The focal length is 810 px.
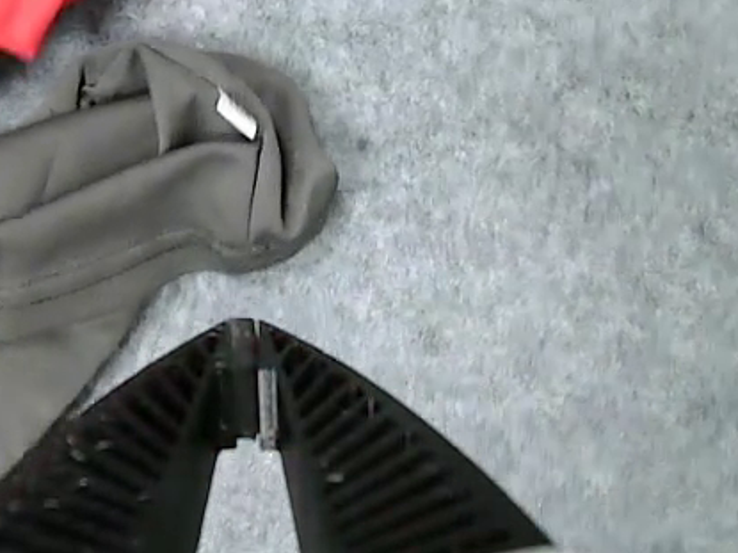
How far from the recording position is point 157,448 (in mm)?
99

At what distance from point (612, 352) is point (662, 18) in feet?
0.366

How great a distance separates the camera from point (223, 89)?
0.763 ft

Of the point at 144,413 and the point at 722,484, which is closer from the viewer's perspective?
the point at 144,413

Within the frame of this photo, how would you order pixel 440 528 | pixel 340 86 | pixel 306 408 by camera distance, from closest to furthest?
pixel 440 528 < pixel 306 408 < pixel 340 86

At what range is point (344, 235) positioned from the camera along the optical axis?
0.892ft

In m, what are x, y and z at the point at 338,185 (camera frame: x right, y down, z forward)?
(-0.010, -0.030, 0.269)

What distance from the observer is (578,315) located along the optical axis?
284mm

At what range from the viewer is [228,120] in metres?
0.229

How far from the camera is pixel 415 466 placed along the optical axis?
0.099m

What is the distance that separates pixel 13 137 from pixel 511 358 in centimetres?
17.6

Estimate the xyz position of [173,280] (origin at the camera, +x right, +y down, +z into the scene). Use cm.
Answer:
(-6.6, 0.1, 27.0)

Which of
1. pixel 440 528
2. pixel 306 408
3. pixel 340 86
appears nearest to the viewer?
pixel 440 528

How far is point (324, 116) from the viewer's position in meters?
0.265

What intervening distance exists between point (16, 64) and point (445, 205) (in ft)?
0.491

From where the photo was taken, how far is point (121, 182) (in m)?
0.232

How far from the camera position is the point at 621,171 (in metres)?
0.277

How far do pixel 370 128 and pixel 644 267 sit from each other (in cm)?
10.3

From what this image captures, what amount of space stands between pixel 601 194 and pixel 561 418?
7.7 cm

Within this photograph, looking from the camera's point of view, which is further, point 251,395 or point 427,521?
point 251,395

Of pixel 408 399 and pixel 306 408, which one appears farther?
pixel 408 399

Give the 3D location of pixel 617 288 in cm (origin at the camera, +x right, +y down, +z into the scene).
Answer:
(8.3, 0.4, 28.3)

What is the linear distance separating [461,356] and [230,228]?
92 mm
